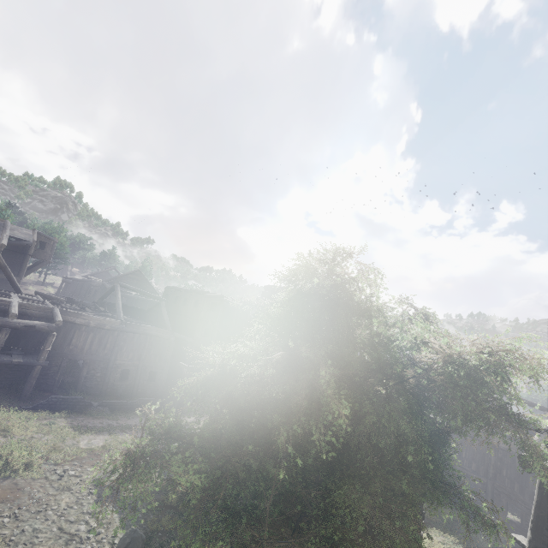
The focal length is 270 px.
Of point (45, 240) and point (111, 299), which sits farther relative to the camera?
point (111, 299)

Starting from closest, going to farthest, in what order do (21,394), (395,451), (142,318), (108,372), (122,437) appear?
(395,451) < (122,437) < (21,394) < (108,372) < (142,318)

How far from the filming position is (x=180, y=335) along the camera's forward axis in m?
26.6

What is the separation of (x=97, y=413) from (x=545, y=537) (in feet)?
72.9

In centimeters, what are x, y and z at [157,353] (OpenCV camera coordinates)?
(-1061, 724, 2506)

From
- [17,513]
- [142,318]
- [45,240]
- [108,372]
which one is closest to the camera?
[17,513]

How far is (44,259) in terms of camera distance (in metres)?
33.4

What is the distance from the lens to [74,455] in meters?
13.0

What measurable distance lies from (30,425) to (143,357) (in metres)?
10.0

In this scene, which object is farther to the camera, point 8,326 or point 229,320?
point 229,320

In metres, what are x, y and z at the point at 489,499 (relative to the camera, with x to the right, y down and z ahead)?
(14.99, 15.71, 19.08)

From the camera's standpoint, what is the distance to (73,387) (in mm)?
20938

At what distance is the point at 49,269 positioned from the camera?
4769 centimetres

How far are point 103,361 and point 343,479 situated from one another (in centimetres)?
2180

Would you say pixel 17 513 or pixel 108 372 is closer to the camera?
pixel 17 513

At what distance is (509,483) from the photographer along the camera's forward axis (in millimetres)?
18766

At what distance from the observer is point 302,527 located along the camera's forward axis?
5.11 metres

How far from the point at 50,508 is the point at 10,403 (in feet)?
32.2

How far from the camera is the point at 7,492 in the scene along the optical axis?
9.65m

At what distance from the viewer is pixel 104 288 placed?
125 ft

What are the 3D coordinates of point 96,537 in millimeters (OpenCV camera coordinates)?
(-5861, 8686, 9039)

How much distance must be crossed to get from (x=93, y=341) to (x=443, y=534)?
2664 centimetres

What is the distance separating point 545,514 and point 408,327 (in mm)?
10131
